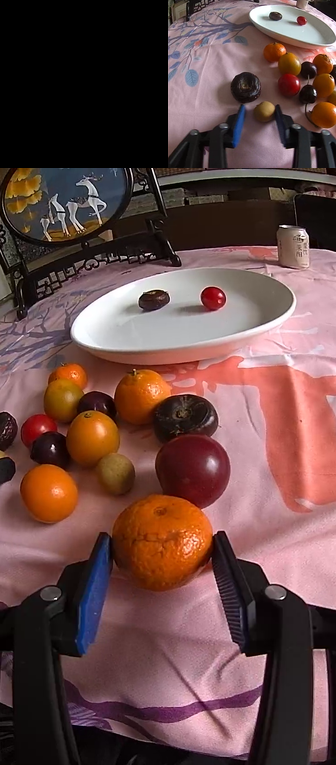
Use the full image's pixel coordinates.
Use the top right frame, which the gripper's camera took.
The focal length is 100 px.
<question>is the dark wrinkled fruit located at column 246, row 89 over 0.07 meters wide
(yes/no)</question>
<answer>no</answer>
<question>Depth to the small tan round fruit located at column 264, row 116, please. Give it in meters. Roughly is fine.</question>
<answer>0.11 meters</answer>
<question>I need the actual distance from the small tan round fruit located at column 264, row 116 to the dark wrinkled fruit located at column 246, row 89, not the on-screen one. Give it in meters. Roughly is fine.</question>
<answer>0.04 meters</answer>
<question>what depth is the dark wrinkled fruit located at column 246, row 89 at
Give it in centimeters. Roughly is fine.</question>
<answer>12 centimeters</answer>
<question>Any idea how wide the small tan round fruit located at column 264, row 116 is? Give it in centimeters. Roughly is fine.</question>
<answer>2 centimeters</answer>
